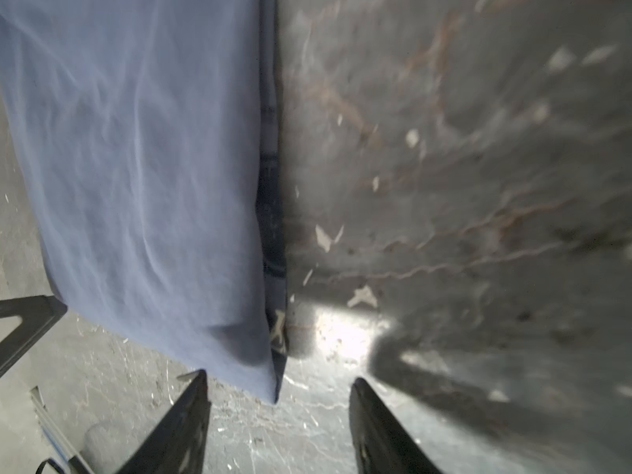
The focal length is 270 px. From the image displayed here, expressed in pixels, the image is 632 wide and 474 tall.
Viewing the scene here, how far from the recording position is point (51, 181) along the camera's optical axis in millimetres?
144

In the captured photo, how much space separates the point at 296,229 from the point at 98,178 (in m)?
0.103

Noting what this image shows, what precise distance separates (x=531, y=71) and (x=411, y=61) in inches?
1.05

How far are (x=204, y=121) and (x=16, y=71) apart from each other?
6.18 inches

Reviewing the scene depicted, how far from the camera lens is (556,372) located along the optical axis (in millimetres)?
79

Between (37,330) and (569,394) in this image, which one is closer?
(569,394)

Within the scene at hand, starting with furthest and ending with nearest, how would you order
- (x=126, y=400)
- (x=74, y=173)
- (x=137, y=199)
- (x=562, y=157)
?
(x=126, y=400), (x=74, y=173), (x=137, y=199), (x=562, y=157)

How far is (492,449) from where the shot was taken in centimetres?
9.0

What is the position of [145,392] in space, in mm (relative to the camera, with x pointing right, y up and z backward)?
(-140, -119, -202)

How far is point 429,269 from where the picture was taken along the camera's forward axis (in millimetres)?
87

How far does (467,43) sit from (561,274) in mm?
58

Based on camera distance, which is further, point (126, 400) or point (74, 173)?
point (126, 400)

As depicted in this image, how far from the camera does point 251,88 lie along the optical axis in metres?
0.084

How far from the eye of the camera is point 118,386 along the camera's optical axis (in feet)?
0.751

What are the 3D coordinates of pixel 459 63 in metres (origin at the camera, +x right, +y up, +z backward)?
(0.036, 0.041, -0.073)

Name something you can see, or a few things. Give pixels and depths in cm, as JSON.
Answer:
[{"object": "blue cloth", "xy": [146, 164], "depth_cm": 9.5}]

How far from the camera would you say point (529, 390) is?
0.082m

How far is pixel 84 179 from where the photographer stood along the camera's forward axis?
0.125 metres
